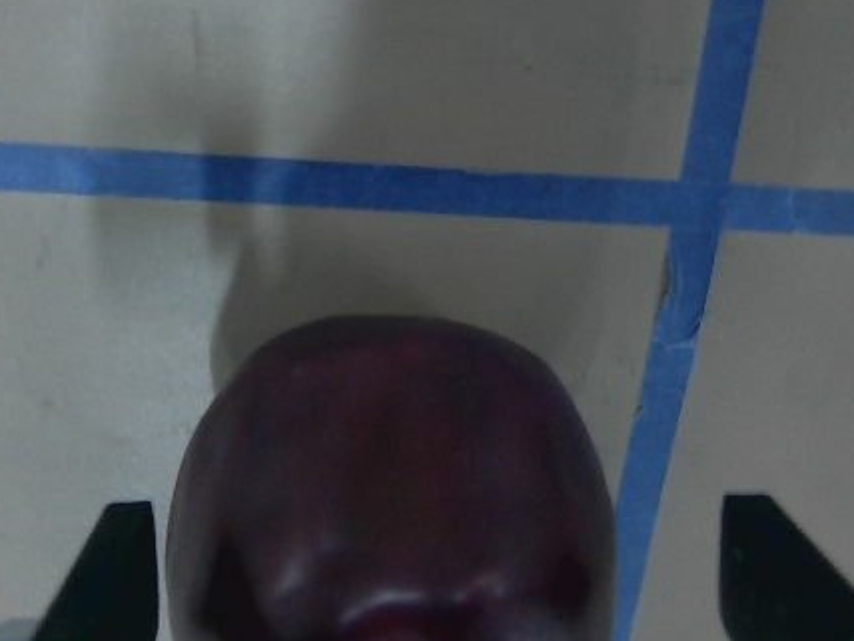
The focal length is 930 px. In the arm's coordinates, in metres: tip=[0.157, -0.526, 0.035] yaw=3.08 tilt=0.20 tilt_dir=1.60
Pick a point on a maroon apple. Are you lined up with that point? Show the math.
Maroon apple: pixel (392, 492)
Going straight down, the gripper lands at: (415, 393)
Error right in the image ≈ -0.007 m
Error up in the image ≈ 0.021 m (as if seen from straight overhead; perspective puts the point's pixel below the landing spot)
Image right, in the arm's axes = (cos(yaw), sin(yaw)) = (cos(3.08), sin(3.08)) = (-0.998, 0.062)
Image up, in the arm's axes = (-sin(yaw), cos(yaw)) = (-0.062, -0.998)
Move = error right × image right + error up × image up = -0.007 × (-0.998, 0.062) + 0.021 × (-0.062, -0.998) = (0.006, -0.021) m
Goal = tip + move = (0.157, -0.526) + (0.006, -0.021) = (0.163, -0.547) m
Distance to move = √(0.006² + (-0.021)²) = 0.022 m
Lined up (within 0.02 m)? 0.022 ≥ 0.02, so no
